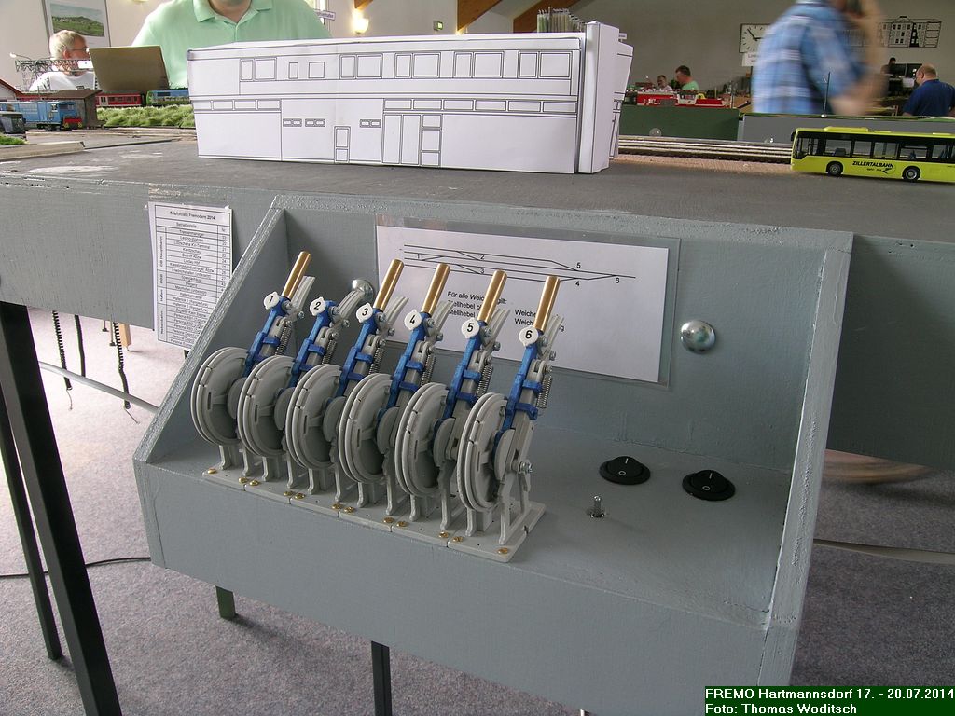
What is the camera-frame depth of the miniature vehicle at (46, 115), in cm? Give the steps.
Opposite edges: (0, 112), (80, 112)
Actual size parallel to the image plane ≈ 13.8 cm
Size in pixels = 80 − 0 = 80 px
Focal length ≈ 770 px
Distance = focal length × actual size / size in pixels = 770 × 13.8 / 80 = 132.8 cm
